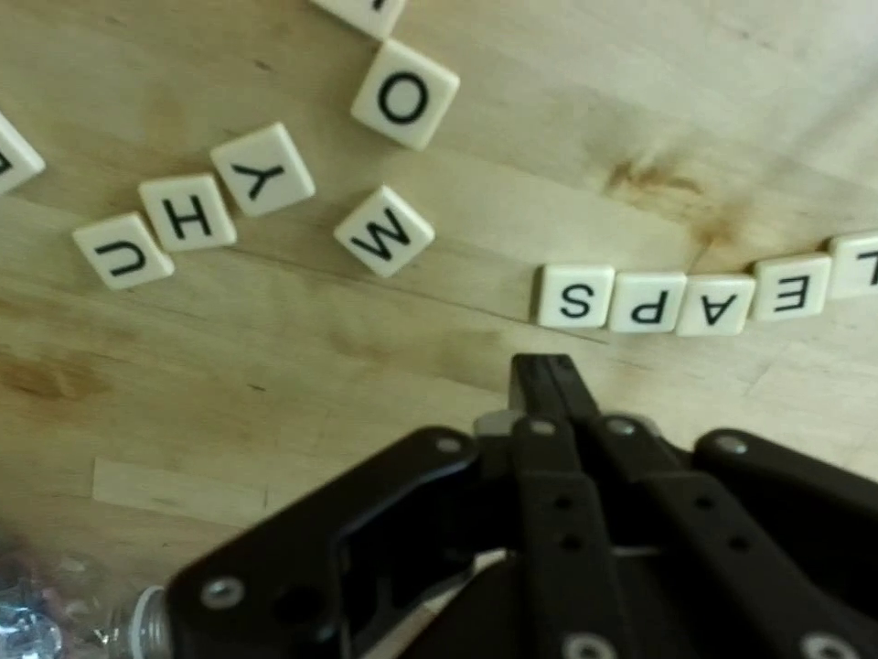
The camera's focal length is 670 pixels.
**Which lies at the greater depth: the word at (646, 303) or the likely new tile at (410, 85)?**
the word

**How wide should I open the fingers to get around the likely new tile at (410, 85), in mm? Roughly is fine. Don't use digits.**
nineteen millimetres

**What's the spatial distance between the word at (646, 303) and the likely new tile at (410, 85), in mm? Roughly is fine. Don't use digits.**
eighty-seven millimetres

